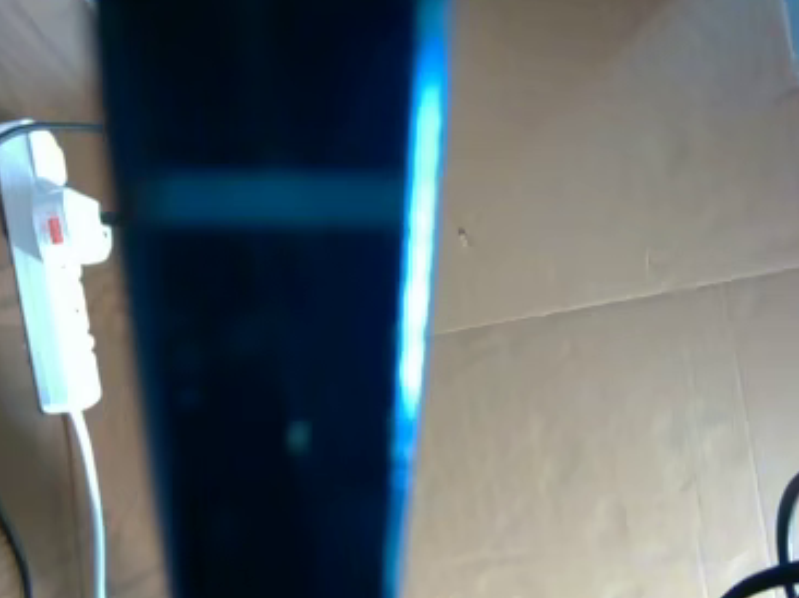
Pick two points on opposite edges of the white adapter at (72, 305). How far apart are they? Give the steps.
Physical span ≈ 19.9 cm
Edge pixels: (40, 131), (91, 408)
Span in the image = sqrt((91 - 40)^2 + (408 - 131)^2) = 282 px
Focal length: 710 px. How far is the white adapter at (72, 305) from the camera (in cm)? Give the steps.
Distance from the camera = focal length * physical span / span in the image = 710 * 19.9 / 282 = 50.1 cm
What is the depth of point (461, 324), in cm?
86.5
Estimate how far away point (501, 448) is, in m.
0.87
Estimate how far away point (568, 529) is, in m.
0.86
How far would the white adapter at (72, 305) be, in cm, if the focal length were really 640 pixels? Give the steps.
Distance from the camera = focal length * physical span / span in the image = 640 * 19.9 / 282 = 45.2 cm
